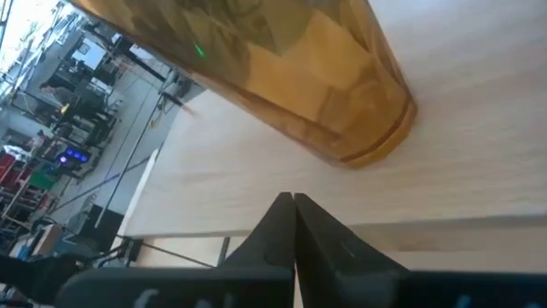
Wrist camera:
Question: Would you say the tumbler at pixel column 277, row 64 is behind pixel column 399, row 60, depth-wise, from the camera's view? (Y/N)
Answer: N

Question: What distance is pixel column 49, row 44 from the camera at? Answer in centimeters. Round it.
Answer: 416

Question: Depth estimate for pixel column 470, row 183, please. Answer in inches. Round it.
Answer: 5

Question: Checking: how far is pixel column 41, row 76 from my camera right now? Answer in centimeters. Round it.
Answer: 421

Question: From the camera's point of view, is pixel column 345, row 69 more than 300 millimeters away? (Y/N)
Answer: N

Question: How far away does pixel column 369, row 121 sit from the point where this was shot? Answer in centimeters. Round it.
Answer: 13

